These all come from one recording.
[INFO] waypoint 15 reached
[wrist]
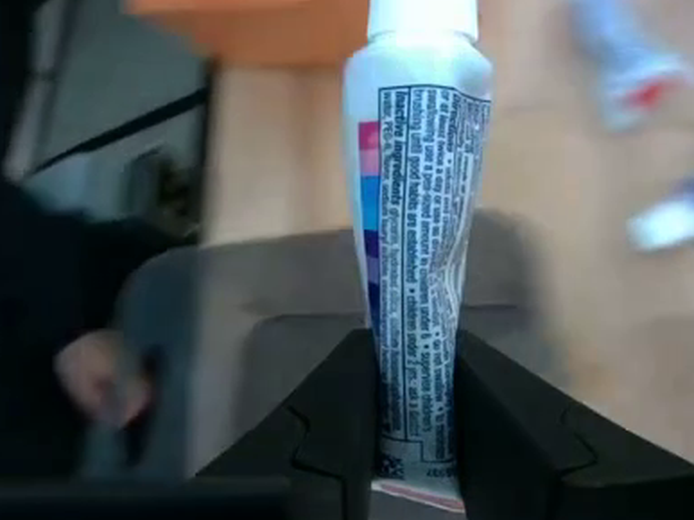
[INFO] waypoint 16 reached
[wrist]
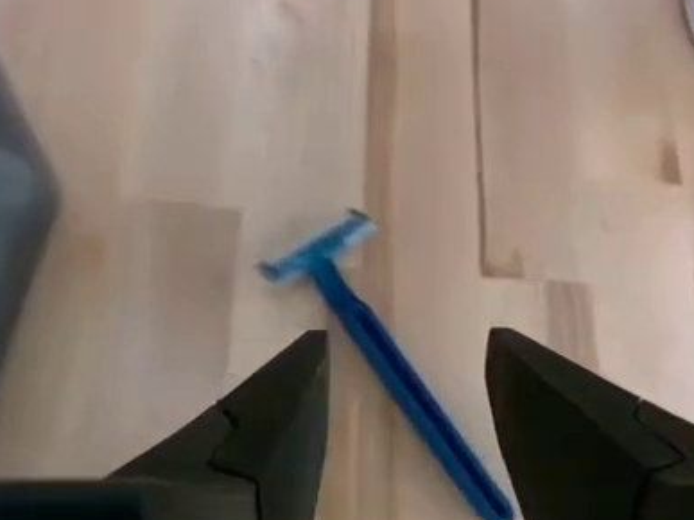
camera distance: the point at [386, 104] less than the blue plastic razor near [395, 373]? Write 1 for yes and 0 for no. 0
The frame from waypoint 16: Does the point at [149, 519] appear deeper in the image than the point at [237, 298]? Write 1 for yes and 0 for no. 0
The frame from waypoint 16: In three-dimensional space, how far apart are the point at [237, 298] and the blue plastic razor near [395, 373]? It's about 6.1cm.
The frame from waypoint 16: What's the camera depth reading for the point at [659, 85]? Estimated at 25.0cm.
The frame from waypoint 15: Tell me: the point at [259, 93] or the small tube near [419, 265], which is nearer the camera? I'd say the small tube near [419, 265].
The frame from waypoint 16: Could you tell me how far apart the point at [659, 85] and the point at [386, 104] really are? The distance is about 12.3cm.
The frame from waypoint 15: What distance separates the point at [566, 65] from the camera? About 29.9cm.
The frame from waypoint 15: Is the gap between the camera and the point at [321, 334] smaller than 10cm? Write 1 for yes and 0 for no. 0
